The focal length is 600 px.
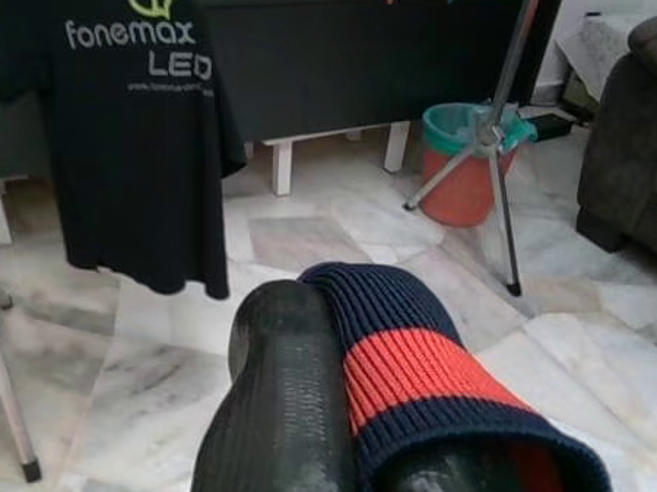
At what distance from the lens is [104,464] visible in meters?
0.901

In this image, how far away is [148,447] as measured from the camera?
0.935 meters

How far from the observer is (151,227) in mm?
890

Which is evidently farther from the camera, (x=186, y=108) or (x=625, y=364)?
(x=625, y=364)

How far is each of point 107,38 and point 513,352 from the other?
36.65 inches

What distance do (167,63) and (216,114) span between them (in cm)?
9.4

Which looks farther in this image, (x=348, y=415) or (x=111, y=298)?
(x=111, y=298)

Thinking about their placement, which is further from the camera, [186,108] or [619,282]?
[619,282]

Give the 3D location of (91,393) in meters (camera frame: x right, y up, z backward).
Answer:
(-0.416, -0.259, -1.008)

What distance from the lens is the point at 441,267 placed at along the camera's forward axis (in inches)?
56.14

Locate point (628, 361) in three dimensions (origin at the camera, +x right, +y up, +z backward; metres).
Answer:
(0.605, -0.234, -1.230)

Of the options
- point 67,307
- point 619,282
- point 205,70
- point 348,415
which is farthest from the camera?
point 619,282

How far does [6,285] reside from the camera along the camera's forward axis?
1.206m

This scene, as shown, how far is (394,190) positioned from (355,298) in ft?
5.377

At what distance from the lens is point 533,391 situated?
113.2 centimetres

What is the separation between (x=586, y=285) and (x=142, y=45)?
3.695 ft

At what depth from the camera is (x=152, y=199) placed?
859mm

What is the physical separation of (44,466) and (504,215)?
1031 millimetres

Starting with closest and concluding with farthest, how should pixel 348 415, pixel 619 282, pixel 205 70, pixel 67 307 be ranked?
1. pixel 348 415
2. pixel 205 70
3. pixel 67 307
4. pixel 619 282

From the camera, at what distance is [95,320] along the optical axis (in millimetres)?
1151

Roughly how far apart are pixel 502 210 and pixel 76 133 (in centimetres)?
89.7

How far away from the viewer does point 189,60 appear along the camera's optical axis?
2.535 feet

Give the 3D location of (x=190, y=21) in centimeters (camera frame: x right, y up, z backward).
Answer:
(-17.5, 28.4, -75.2)
